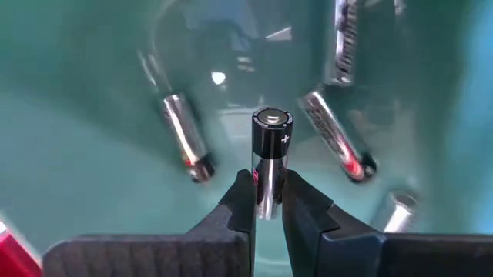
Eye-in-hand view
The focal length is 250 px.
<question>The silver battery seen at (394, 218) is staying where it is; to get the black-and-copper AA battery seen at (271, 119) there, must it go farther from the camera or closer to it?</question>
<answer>farther</answer>
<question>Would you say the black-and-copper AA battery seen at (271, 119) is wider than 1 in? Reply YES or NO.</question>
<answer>NO</answer>
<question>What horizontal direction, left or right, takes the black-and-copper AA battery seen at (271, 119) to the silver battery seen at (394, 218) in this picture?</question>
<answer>right</answer>
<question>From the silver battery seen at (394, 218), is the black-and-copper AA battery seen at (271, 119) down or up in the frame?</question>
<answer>up</answer>
